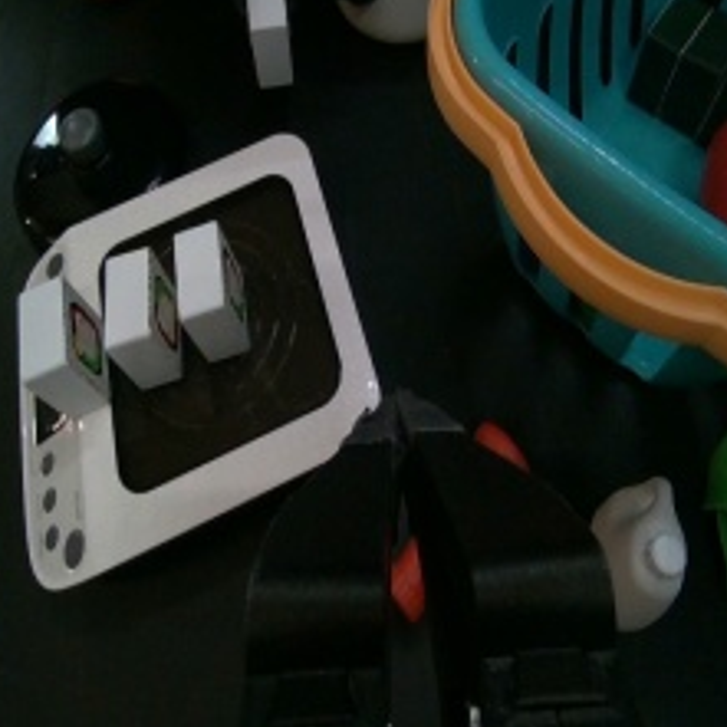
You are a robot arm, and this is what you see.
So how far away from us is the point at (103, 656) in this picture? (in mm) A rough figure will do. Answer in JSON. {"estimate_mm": 246}
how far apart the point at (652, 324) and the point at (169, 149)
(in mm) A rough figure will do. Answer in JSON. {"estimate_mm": 284}
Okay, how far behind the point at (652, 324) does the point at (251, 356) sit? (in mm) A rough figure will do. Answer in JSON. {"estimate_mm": 105}
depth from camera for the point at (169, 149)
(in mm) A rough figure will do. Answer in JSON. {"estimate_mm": 323}
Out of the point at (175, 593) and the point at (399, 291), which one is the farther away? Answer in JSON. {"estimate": "point at (399, 291)"}
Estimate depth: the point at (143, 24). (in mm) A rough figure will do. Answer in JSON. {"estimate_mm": 401}
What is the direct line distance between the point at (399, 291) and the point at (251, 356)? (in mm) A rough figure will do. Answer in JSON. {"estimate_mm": 90}
